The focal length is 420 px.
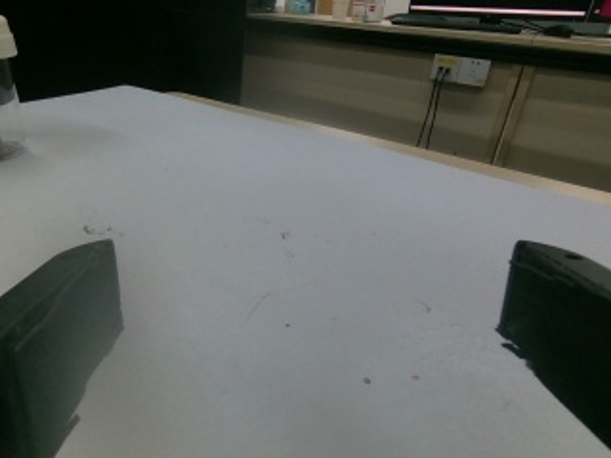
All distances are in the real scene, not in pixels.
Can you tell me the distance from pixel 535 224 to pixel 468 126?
1227 mm

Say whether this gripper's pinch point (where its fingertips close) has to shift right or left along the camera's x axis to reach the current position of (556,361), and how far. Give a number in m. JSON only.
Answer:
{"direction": "right", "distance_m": 0.045}

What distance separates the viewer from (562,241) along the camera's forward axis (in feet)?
1.008

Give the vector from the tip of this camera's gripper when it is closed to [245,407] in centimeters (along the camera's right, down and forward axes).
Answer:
(-2.4, 6.5, 5.1)

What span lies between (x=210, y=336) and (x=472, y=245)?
18.8 cm

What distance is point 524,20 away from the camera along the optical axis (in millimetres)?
1369

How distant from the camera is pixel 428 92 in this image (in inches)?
56.64

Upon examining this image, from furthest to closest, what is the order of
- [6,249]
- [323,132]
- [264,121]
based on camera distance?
[323,132] → [264,121] → [6,249]

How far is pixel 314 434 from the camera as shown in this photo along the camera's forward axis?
0.157 metres

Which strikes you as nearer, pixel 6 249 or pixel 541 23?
pixel 6 249

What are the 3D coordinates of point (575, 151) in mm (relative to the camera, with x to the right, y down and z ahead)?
(823, -237, 1333)

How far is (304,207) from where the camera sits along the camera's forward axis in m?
0.320

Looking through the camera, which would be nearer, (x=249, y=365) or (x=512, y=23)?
(x=249, y=365)

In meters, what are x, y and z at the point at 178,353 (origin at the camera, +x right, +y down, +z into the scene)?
(-0.058, 0.057, 0.184)

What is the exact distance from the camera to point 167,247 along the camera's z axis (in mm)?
258

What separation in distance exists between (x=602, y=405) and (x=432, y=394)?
11.6 cm

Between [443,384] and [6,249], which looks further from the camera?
[6,249]

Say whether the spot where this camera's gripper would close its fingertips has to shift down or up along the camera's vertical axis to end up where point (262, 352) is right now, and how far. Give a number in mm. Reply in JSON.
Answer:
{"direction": "down", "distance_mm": 50}

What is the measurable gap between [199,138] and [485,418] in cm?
37.7

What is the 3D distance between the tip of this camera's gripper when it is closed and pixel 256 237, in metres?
0.166

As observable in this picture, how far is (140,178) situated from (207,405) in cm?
23.7

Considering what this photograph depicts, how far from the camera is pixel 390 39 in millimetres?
1415

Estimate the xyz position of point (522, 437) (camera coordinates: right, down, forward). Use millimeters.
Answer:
(82, 80, 165)

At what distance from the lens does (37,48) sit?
0.789m

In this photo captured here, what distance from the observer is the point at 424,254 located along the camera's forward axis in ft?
0.899

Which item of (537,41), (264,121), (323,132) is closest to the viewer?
(264,121)

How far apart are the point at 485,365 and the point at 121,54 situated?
106.8 cm
